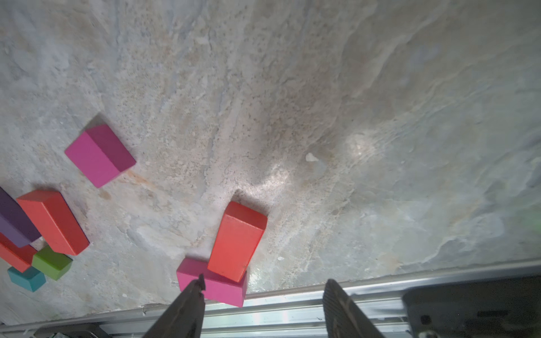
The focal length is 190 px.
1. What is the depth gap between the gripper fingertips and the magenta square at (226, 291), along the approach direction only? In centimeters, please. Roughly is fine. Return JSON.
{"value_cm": 4}
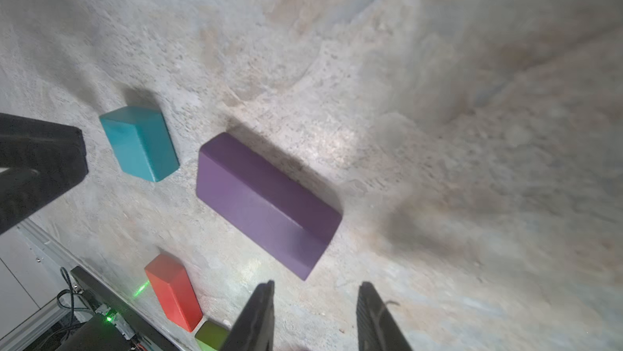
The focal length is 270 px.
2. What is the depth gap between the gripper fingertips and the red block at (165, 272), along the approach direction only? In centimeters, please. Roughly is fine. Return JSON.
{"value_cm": 8}
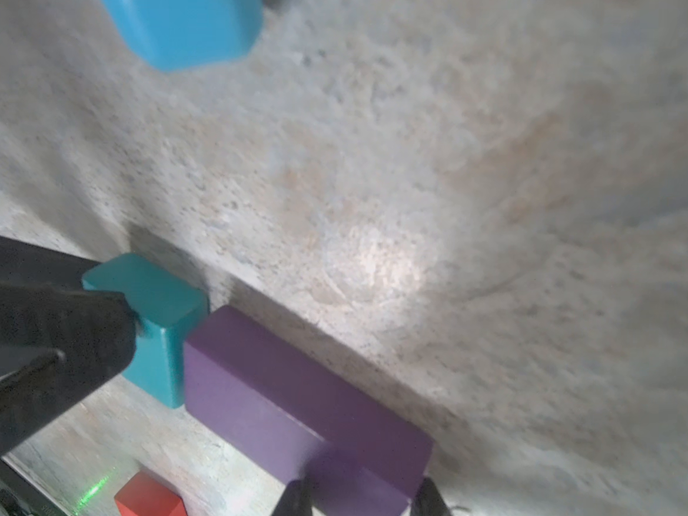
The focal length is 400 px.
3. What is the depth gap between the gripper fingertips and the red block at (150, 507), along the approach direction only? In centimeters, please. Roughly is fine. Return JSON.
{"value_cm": 6}
